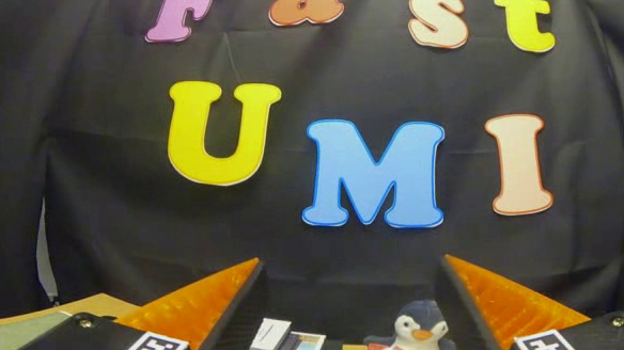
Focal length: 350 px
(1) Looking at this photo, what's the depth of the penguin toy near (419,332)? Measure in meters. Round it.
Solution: 0.54 m or so.
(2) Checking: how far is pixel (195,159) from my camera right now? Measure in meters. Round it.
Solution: It's about 0.97 m away.
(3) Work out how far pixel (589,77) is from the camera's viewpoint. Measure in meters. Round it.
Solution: About 0.77 m from the camera.
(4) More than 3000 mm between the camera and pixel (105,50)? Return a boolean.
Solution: False
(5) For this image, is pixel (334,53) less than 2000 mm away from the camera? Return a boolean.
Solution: True
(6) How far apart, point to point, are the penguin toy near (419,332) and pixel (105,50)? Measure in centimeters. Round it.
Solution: Roughly 138 cm.
